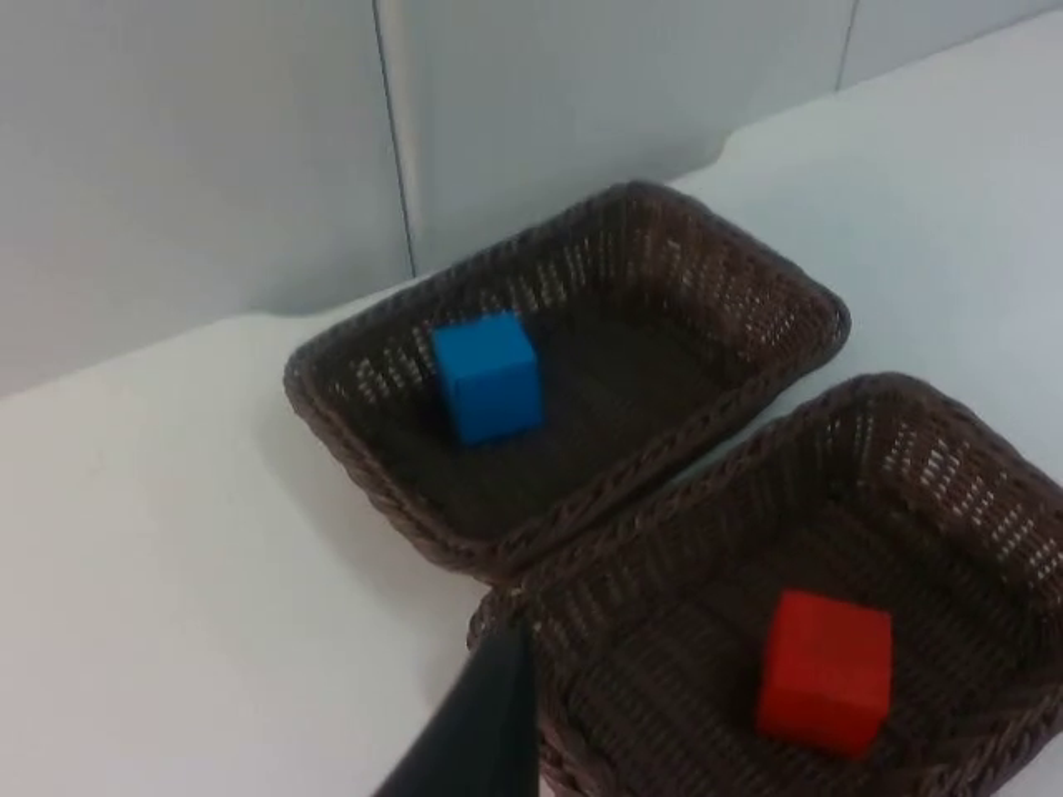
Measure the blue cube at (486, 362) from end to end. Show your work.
Actual size ≈ 6.9 cm
Edge pixels: (475, 320), (505, 436)
Apparent size = sqrt((505 - 475)^2 + (436 - 320)^2) = 120 px
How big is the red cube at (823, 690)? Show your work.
Actual size ≈ 6.7 cm
Edge pixels: (810, 745), (846, 603)
Apparent size = sqrt((846 - 810)^2 + (745 - 603)^2) = 146 px
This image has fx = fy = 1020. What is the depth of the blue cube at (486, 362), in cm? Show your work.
Distance from the camera = focal length * actual size / apparent size = 1020 * 6.9 / 120 = 58.6 cm
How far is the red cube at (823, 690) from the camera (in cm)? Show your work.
Distance from the camera = focal length * actual size / apparent size = 1020 * 6.7 / 146 = 46.8 cm
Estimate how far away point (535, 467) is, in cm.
58.3
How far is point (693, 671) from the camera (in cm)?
50.3
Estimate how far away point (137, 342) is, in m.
0.676
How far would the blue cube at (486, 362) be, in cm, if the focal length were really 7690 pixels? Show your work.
Distance from the camera = focal length * actual size / apparent size = 7690 * 6.9 / 120 = 442.2 cm
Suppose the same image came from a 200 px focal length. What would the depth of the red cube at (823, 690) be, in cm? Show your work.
Distance from the camera = focal length * actual size / apparent size = 200 * 6.7 / 146 = 9.2 cm
